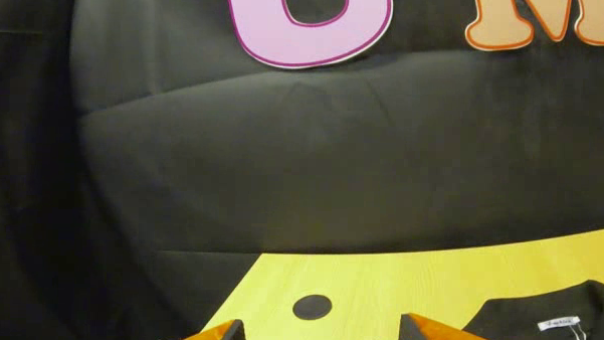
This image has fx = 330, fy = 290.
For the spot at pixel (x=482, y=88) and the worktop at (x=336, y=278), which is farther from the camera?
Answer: Of the spot at pixel (x=482, y=88) and the worktop at (x=336, y=278), the camera is farther from the worktop at (x=336, y=278).
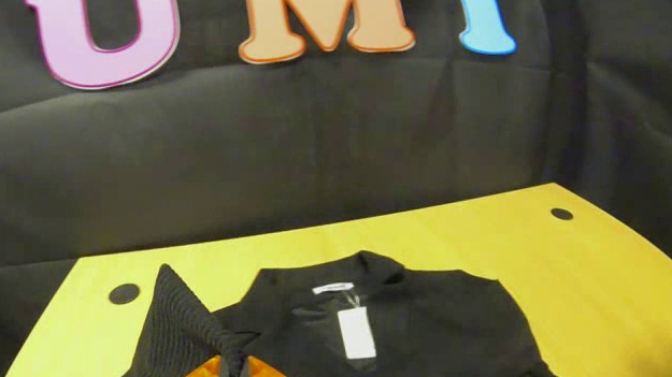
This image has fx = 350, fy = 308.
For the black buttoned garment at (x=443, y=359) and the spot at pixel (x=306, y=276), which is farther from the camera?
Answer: Of the black buttoned garment at (x=443, y=359) and the spot at pixel (x=306, y=276), the camera is farther from the spot at pixel (x=306, y=276).
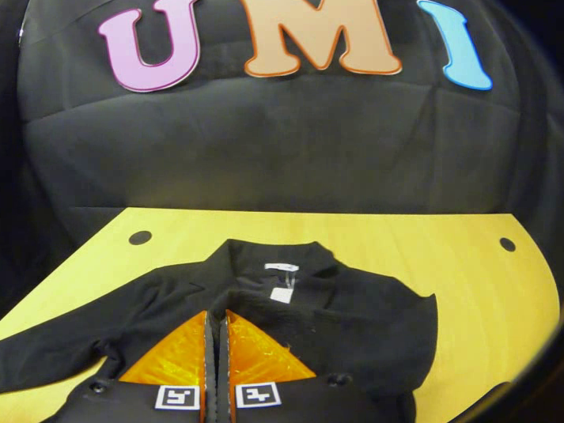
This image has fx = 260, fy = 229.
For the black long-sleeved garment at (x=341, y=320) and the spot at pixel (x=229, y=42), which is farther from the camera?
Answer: Of the black long-sleeved garment at (x=341, y=320) and the spot at pixel (x=229, y=42), the camera is farther from the spot at pixel (x=229, y=42).
